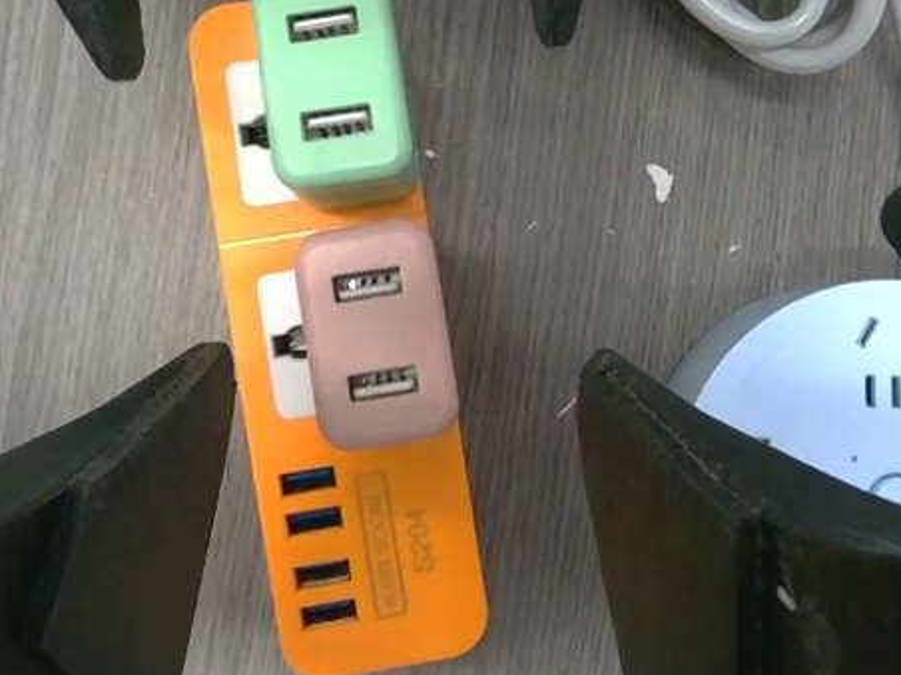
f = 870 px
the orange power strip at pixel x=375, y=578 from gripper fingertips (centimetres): 7.3
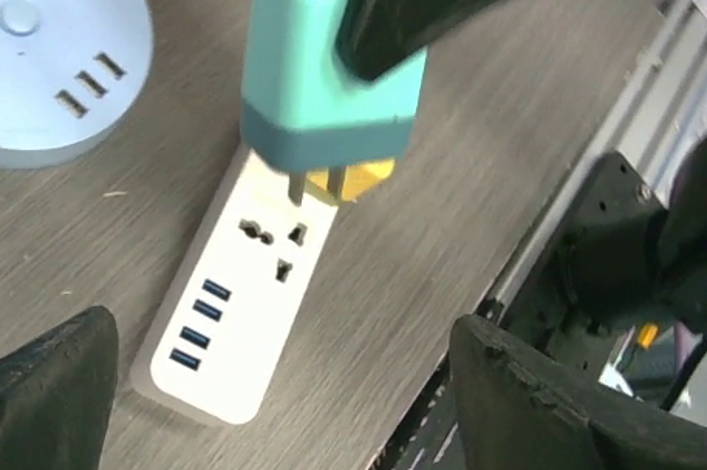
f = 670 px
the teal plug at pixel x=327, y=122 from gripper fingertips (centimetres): 4.8
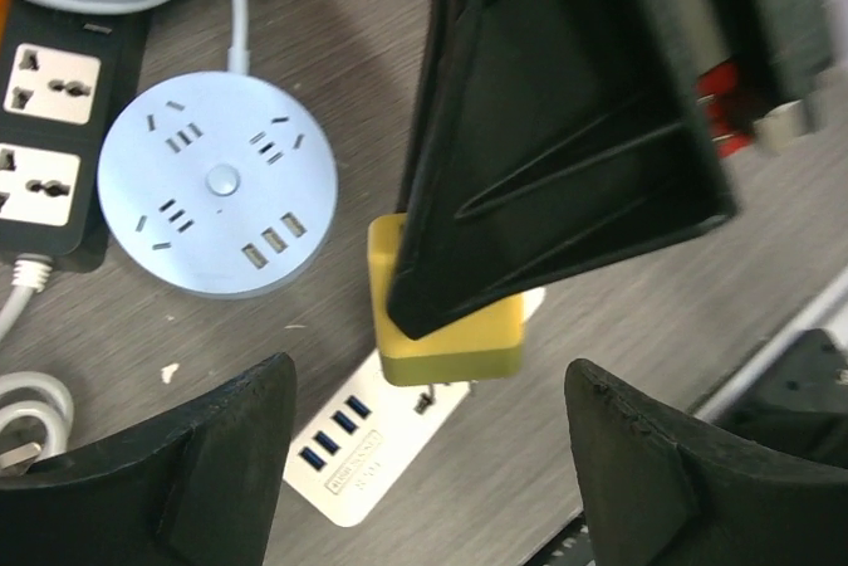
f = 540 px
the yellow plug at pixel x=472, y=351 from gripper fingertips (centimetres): 1.3
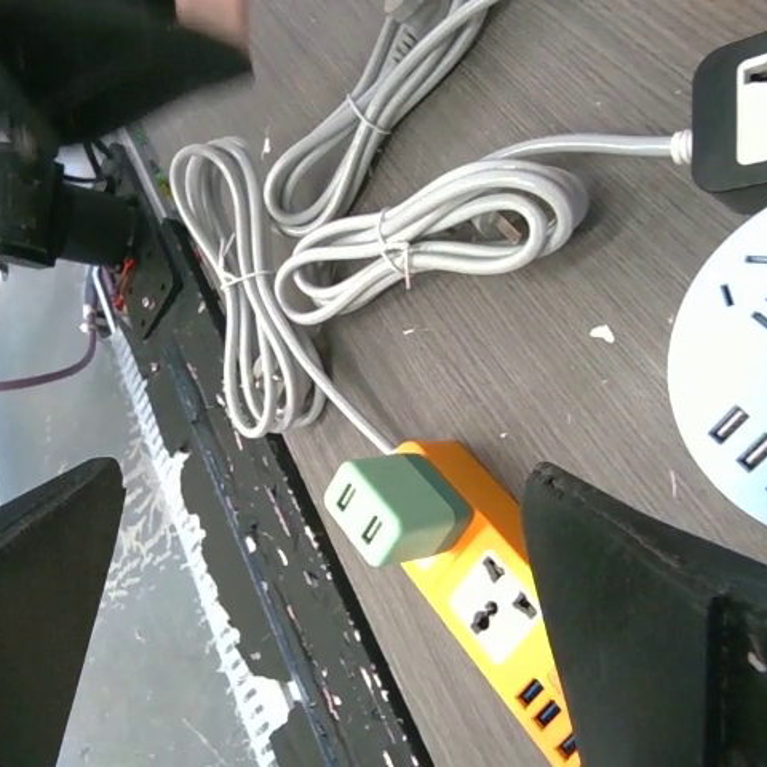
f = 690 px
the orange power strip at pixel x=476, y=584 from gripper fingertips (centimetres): 15.8
